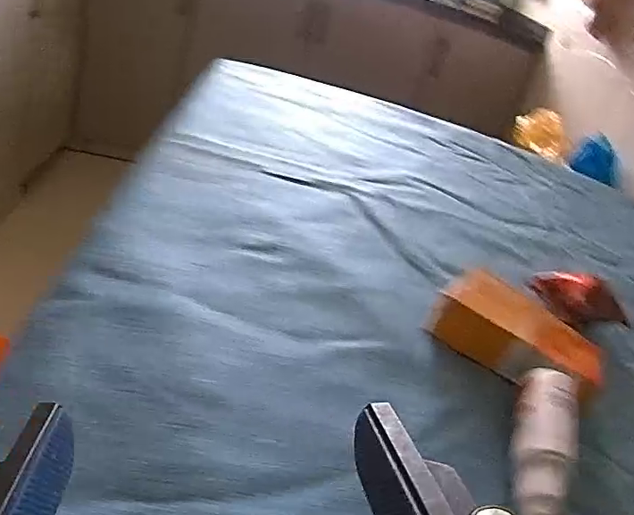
<question>depth from camera for the spot at column 51, row 357
A) 0.72 m B) 0.38 m C) 0.20 m</question>
<answer>C</answer>
<question>Which is nearer to us in this shot, the spot at column 332, row 476 or the spot at column 17, row 278?
A) the spot at column 332, row 476 B) the spot at column 17, row 278</question>
<answer>A</answer>
<question>Looking at this photo, what's the depth of the spot at column 547, row 444?
A) 0.45 m B) 0.22 m</question>
<answer>B</answer>
<question>What's the distance to the spot at column 42, row 280 from the camera position?
A) 2.03 m B) 3.35 m C) 5.53 m D) 1.23 m</question>
<answer>D</answer>
<question>What depth does the camera see the spot at column 529, row 22 at?
A) 3.55 m B) 2.41 m C) 1.11 m D) 1.63 m</question>
<answer>D</answer>
<question>Is the gap between the camera and the spot at column 438, row 63 smaller than 2.7 m?
A) Yes B) No</question>
<answer>A</answer>
